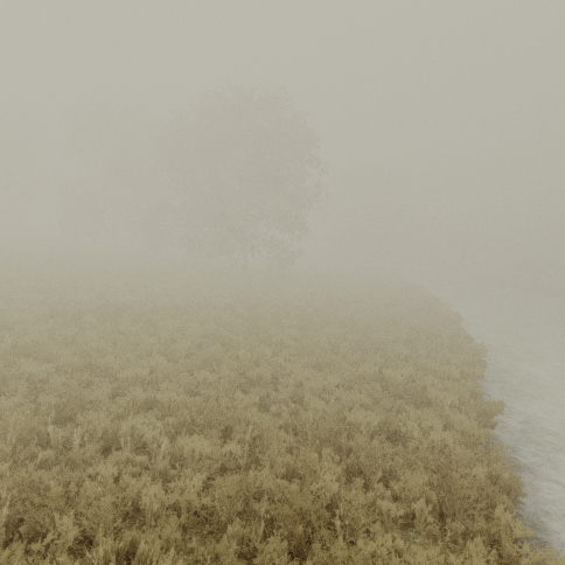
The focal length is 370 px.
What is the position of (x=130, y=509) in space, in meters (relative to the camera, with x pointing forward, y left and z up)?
(5.01, 2.00, -2.94)

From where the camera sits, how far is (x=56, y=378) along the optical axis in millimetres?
7991

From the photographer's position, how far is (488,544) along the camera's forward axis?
5.40 meters

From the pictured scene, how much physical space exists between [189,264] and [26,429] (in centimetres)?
2944

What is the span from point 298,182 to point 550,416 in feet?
74.4

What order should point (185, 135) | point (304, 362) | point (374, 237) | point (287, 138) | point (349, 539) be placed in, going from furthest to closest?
1. point (374, 237)
2. point (185, 135)
3. point (287, 138)
4. point (304, 362)
5. point (349, 539)

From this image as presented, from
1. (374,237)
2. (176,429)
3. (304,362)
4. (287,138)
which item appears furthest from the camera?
(374,237)

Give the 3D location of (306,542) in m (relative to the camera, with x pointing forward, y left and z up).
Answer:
(5.01, -0.29, -3.29)

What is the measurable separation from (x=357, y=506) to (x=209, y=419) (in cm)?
310

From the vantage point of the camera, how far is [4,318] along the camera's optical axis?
1148 cm

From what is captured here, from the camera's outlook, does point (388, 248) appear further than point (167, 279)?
Yes

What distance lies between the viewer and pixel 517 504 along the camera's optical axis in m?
6.41

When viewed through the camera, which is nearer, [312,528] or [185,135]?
[312,528]

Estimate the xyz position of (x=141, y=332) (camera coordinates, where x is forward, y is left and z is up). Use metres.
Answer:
(11.75, 4.45, -1.51)

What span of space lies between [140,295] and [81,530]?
47.8ft

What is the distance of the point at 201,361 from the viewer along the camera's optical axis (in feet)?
32.1

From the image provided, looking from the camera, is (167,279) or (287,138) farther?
(287,138)

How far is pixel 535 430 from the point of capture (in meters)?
9.64

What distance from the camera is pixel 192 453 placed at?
5885mm

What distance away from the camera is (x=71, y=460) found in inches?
214

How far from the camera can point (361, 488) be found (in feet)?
20.0
